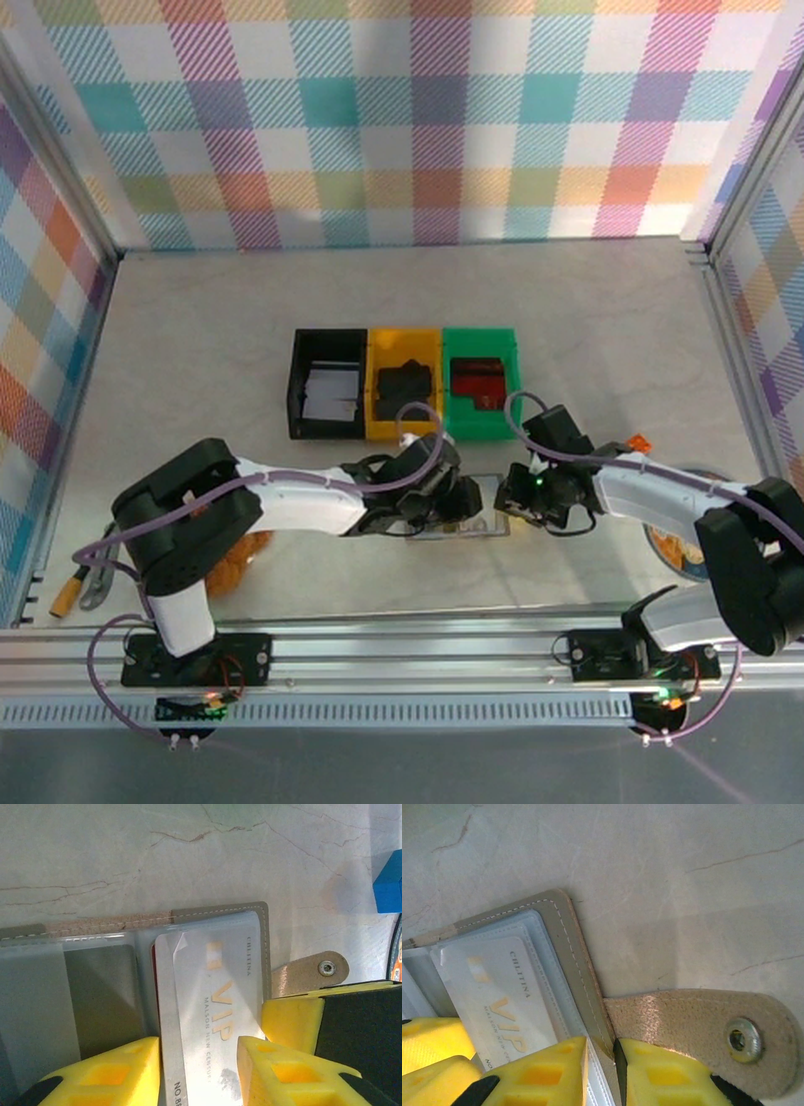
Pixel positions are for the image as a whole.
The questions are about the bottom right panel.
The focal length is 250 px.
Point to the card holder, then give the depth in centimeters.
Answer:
[566,938], 8.0 centimeters

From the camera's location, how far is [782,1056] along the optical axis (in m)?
0.065

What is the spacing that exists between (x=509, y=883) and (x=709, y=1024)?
0.264 feet

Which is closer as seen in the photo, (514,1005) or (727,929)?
(727,929)

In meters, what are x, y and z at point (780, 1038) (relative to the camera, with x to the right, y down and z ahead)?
(0.047, 0.021, 0.064)

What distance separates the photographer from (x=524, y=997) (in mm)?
94

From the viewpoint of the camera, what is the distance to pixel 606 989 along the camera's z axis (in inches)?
3.35

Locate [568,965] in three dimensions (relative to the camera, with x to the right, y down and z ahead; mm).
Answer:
(-10, 3, 83)

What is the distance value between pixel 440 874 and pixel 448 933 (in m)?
0.025

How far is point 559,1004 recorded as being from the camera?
3.49 inches

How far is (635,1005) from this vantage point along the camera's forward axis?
8.1cm

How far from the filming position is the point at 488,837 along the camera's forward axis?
0.085 metres

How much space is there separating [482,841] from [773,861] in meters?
0.088

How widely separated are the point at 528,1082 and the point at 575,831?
71 mm

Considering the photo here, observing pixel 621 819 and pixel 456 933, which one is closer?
pixel 621 819

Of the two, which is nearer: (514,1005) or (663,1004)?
(663,1004)

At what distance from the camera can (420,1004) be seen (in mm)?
138

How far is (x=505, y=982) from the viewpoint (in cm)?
9.5
